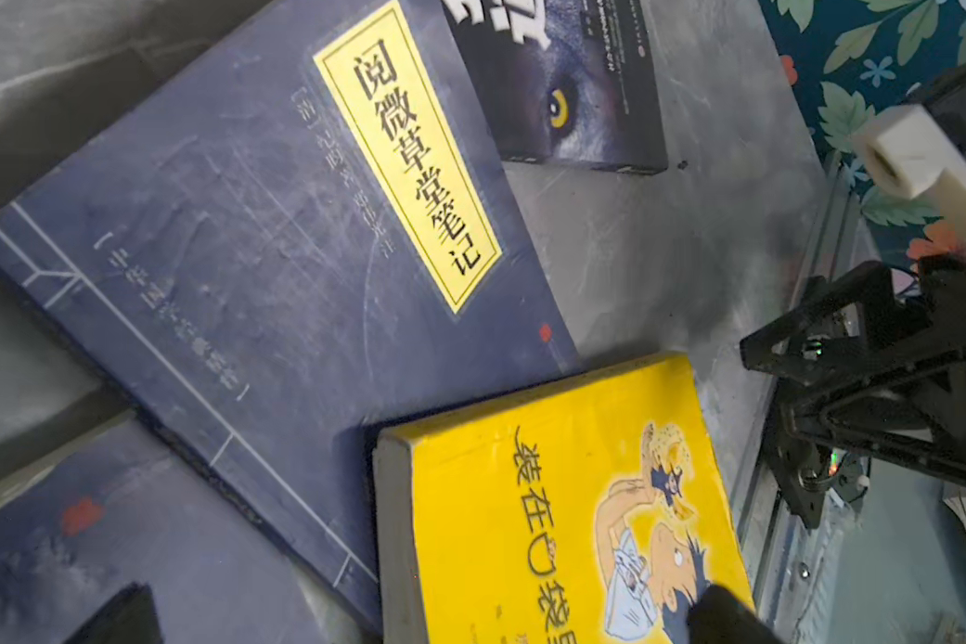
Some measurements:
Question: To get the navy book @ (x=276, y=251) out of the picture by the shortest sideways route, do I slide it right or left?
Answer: left

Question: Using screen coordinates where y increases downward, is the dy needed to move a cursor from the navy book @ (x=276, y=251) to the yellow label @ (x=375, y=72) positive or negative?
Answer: negative

